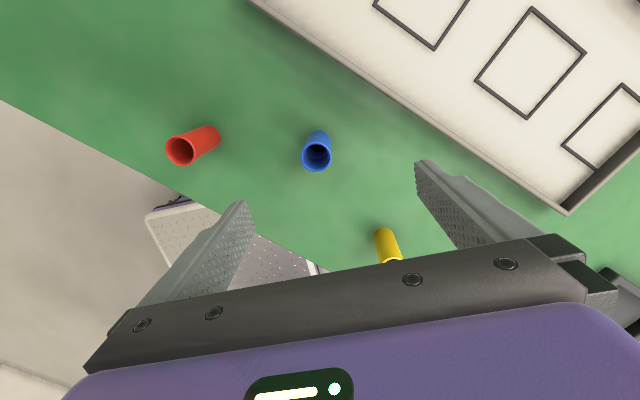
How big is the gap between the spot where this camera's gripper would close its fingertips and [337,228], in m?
0.115

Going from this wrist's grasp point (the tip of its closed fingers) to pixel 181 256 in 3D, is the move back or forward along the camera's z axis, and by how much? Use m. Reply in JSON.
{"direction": "back", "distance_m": 0.055}

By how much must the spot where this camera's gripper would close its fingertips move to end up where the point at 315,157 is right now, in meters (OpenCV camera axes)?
(-0.011, -0.036, 0.059)

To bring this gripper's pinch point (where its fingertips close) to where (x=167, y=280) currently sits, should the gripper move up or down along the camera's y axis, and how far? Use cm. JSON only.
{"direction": "down", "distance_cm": 3.4}

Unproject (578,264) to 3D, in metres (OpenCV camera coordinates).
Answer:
(0.066, 0.017, 0.072)

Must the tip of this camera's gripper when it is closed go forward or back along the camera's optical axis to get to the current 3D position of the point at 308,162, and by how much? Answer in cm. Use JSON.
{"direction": "forward", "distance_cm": 3.6}

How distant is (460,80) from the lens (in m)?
0.228

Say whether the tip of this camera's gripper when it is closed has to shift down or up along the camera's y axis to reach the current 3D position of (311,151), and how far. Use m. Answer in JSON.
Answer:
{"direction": "up", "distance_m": 0.043}

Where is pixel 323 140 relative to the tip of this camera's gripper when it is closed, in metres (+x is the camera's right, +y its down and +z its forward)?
(-0.004, -0.045, 0.035)

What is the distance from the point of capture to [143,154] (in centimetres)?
27.1

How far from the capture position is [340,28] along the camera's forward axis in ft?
0.711

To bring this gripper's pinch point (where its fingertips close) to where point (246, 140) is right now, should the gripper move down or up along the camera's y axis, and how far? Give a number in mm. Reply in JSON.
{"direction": "up", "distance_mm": 54}

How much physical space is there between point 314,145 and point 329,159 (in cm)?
5.4

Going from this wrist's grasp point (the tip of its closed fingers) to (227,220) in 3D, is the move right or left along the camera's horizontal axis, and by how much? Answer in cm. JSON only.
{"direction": "left", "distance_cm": 6.0}

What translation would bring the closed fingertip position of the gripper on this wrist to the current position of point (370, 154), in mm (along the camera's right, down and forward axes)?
(41, -41, 78)

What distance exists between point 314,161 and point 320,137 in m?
0.020

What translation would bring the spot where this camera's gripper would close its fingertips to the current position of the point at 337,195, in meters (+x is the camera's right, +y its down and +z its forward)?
(0.011, -0.003, 0.096)

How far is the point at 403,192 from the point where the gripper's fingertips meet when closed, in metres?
0.119

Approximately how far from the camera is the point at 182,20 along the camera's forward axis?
0.226 meters
